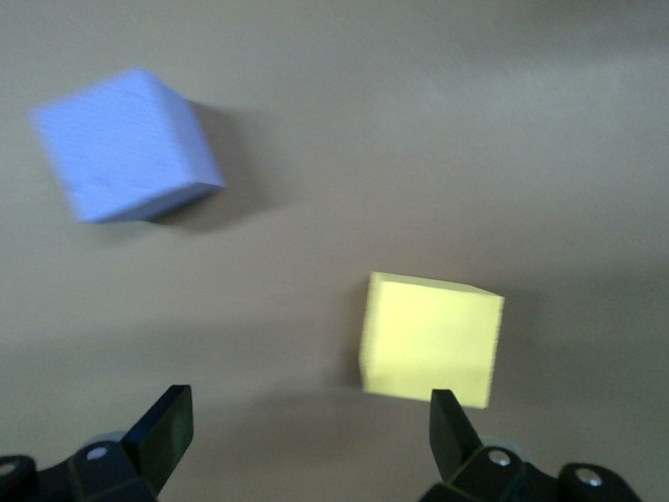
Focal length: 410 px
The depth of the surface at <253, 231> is 26.1 cm.
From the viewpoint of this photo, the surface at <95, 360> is 27.3 cm away.
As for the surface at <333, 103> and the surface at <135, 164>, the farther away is the surface at <333, 103>.
